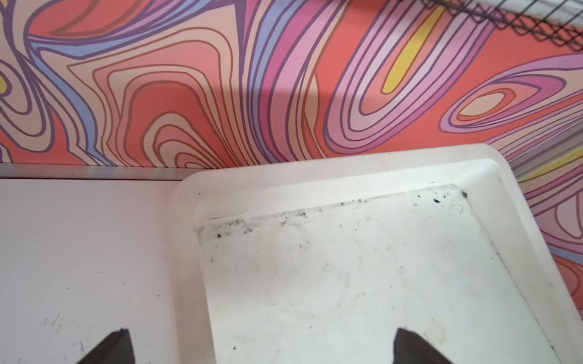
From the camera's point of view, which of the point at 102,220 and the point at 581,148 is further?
the point at 581,148

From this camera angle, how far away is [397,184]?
0.231 m

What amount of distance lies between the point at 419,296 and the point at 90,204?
408 mm

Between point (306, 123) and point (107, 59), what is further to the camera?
point (306, 123)

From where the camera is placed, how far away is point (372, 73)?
40.1cm

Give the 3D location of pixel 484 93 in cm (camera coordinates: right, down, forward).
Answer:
(30.2, -13.2, 48.9)

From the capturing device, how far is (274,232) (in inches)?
7.36

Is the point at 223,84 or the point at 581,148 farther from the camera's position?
the point at 581,148

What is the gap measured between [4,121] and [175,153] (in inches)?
8.28

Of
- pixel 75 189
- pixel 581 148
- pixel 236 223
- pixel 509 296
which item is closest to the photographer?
pixel 236 223

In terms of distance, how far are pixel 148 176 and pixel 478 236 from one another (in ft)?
1.403

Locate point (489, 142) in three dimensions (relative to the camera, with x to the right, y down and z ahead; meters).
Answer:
(0.396, -0.075, 0.625)

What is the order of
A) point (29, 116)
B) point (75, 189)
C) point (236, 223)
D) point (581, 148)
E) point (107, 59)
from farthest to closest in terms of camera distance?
point (581, 148) → point (75, 189) → point (29, 116) → point (107, 59) → point (236, 223)

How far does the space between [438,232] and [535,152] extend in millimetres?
610

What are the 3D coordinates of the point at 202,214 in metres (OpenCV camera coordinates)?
(-0.049, 0.017, 0.150)

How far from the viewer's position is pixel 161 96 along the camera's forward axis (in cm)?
34.8

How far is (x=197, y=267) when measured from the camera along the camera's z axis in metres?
0.131

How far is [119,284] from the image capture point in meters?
0.341

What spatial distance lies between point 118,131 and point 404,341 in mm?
408

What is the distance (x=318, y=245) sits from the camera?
7.70 inches

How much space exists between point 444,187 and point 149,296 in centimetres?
35.3

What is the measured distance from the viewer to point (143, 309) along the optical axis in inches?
13.34

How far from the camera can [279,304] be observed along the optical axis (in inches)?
6.59
